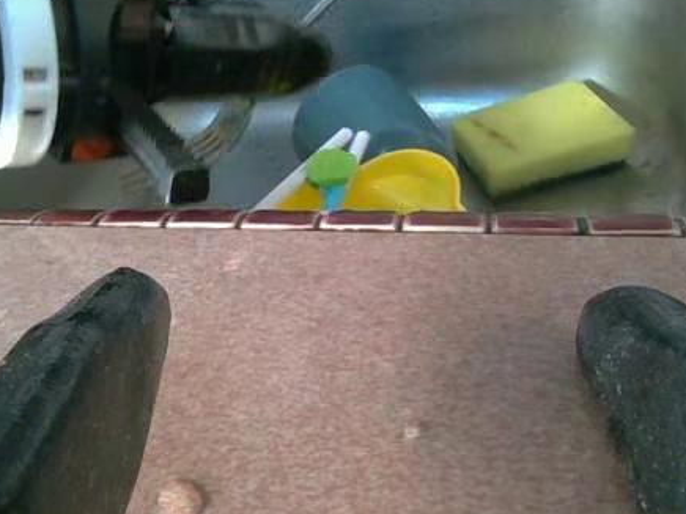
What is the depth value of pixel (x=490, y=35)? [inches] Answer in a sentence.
Measured from the camera, pixel (x=490, y=35) is 16.9 in away.

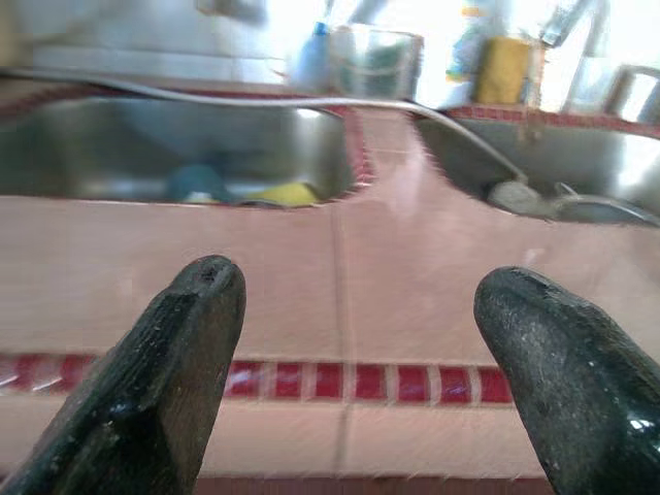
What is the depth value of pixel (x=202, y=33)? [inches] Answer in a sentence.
Measured from the camera, pixel (x=202, y=33) is 24.0 in away.

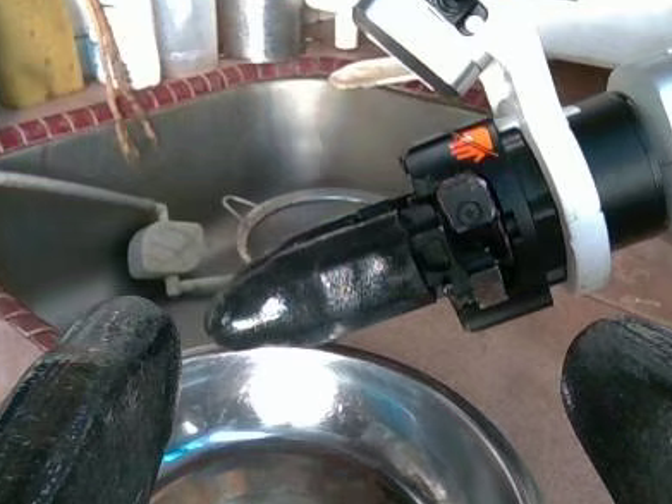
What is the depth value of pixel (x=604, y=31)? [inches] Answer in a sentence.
Measured from the camera, pixel (x=604, y=31) is 19.6 in away.

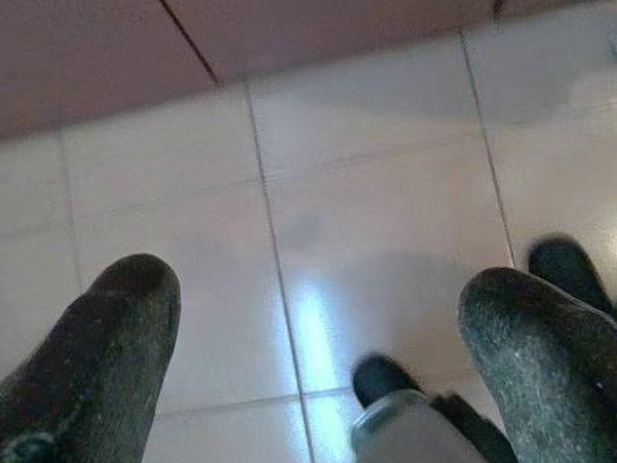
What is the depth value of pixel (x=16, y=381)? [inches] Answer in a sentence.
Measured from the camera, pixel (x=16, y=381) is 2.4 in away.

